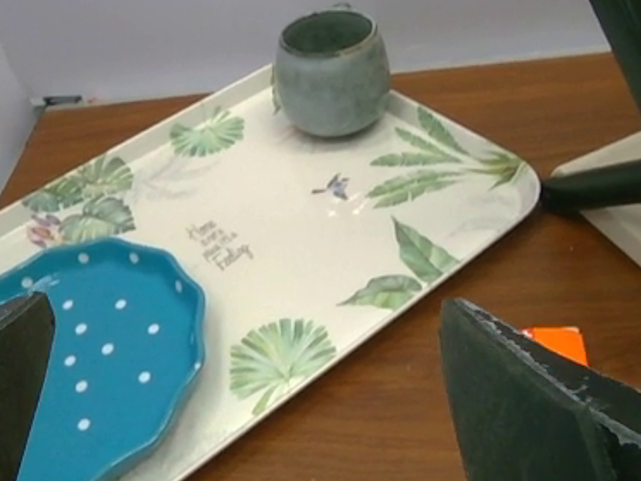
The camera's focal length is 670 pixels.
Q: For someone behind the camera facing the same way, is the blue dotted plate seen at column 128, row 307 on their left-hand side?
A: Yes
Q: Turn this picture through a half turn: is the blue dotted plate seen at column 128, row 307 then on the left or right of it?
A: Right
